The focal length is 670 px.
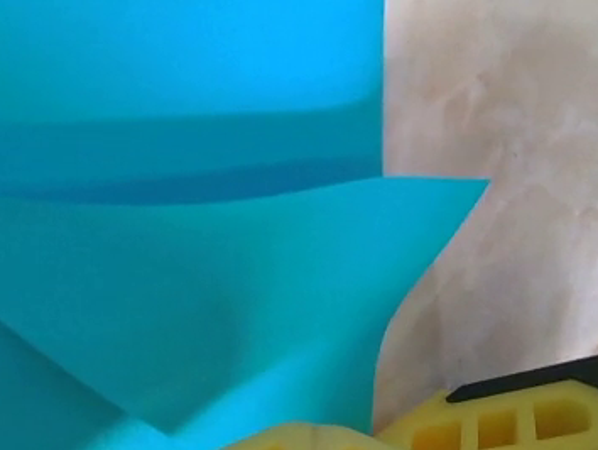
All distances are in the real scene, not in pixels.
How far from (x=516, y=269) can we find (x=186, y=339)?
9.7cm

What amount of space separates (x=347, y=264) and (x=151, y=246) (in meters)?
0.040

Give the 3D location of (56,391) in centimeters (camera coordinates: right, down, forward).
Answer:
(-3.4, 2.3, 9.3)

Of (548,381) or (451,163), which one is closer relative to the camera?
(548,381)

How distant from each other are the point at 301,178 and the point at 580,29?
9.6cm

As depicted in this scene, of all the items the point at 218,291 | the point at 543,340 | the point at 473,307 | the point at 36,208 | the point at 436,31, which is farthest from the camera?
the point at 543,340

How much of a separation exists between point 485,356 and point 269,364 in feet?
0.239

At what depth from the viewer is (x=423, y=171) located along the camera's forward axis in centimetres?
13.7

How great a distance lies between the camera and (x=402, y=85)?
0.420 feet

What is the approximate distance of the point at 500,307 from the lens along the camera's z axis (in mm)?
166

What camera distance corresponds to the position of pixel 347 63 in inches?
4.62

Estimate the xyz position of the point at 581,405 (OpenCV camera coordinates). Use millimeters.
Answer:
(47, 30, 110)

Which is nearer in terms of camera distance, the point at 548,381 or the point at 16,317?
the point at 16,317

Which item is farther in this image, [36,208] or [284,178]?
[284,178]

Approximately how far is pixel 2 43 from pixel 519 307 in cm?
13.8

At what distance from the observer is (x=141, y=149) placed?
9.5 centimetres

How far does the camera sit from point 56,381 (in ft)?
0.305

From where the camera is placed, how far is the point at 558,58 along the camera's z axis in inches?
6.35

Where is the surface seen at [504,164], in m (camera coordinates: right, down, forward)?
(0.048, -0.014, 0.155)

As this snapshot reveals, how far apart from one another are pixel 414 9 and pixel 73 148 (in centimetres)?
7.1

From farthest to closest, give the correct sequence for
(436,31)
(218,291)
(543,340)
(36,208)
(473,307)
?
(543,340), (473,307), (436,31), (218,291), (36,208)

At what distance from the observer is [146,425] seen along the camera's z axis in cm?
10.4

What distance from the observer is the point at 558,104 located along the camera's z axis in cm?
16.6
